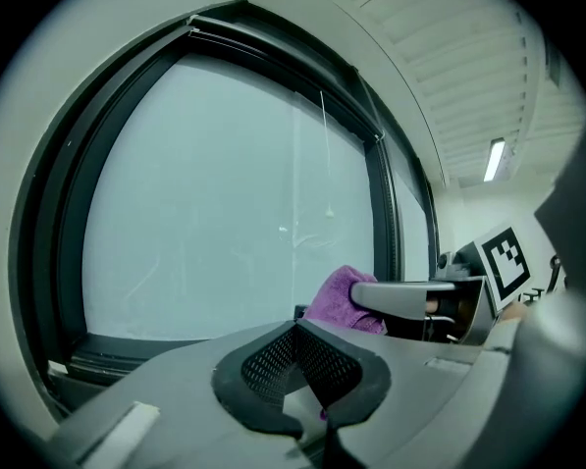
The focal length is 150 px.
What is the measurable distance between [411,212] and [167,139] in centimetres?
154.3

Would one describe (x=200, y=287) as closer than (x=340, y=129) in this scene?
Yes

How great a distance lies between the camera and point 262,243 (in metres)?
0.290

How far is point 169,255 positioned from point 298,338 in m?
0.228

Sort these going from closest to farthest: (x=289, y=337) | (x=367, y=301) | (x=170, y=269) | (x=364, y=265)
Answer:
(x=289, y=337) → (x=367, y=301) → (x=170, y=269) → (x=364, y=265)

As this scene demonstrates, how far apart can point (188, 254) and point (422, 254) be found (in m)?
1.693

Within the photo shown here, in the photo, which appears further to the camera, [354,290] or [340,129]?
[340,129]

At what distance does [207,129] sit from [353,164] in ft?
1.712

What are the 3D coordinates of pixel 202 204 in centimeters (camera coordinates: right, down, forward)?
(-15.7, -5.4, 23.2)

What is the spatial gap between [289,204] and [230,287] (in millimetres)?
218

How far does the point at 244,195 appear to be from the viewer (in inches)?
11.04

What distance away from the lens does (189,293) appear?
0.201 meters

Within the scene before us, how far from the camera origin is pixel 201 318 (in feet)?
0.671

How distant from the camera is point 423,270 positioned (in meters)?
1.134

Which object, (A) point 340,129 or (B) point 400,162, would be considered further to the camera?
(B) point 400,162

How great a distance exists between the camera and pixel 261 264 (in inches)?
11.12

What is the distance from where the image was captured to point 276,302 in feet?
0.946

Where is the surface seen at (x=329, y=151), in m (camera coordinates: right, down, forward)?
(0.125, -0.284, 0.465)

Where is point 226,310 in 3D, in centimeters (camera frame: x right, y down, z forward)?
(-11.8, 13.5, 23.0)

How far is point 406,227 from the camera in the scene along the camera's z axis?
91.9 cm

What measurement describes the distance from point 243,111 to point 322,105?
0.340 metres

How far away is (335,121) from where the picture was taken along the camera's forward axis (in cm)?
53.1

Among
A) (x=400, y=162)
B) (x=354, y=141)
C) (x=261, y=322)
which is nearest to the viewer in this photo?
(x=261, y=322)
